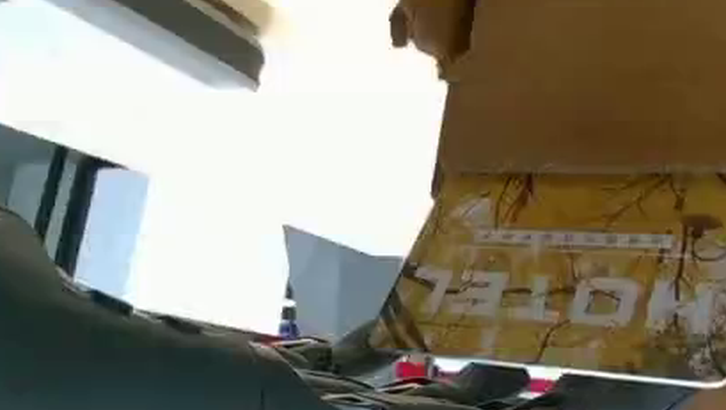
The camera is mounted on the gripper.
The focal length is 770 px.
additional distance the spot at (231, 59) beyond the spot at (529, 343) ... 0.172 m
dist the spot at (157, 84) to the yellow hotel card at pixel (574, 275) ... 0.203 m
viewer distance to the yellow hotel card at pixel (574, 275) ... 0.107 m
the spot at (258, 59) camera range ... 0.288 m
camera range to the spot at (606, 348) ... 0.096 m
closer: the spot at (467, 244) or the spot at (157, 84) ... the spot at (467, 244)
